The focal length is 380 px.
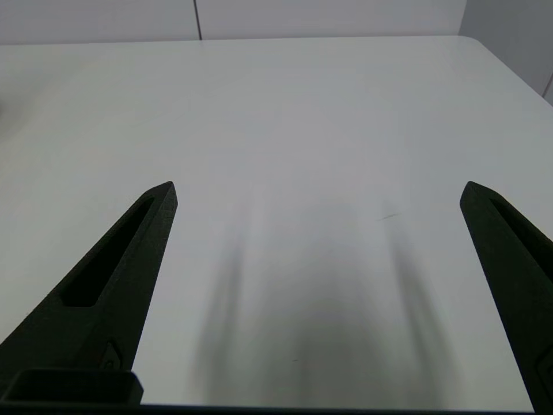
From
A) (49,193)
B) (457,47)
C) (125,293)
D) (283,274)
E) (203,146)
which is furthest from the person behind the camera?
(457,47)

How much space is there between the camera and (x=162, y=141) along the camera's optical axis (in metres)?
0.356

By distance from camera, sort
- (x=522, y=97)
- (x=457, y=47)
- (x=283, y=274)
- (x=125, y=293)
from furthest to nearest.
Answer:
(x=457, y=47), (x=522, y=97), (x=283, y=274), (x=125, y=293)

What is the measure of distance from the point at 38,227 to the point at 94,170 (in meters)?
0.076

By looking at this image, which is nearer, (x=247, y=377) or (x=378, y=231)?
(x=247, y=377)

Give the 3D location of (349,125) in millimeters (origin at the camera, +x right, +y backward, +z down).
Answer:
(73, -381, -82)

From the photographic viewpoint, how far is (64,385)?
6.2cm

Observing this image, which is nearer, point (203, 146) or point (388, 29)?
point (203, 146)

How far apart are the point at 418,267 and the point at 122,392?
0.228 meters

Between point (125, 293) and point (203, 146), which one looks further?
point (203, 146)

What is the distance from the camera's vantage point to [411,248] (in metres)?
0.267

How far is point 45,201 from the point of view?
0.949 ft

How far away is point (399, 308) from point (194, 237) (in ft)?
0.480

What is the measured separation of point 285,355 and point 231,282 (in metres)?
0.059

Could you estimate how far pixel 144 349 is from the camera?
8.08 inches

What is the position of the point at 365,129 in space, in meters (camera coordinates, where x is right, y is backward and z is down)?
(0.088, -0.377, -0.077)

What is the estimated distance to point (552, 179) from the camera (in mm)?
325

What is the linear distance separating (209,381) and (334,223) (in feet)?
0.472

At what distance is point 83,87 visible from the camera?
0.443m

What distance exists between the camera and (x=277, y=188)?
308 millimetres

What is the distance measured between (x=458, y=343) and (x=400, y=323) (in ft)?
0.116

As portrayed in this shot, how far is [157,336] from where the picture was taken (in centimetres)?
21.1

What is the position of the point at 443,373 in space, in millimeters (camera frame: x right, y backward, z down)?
(94, -205, 93)
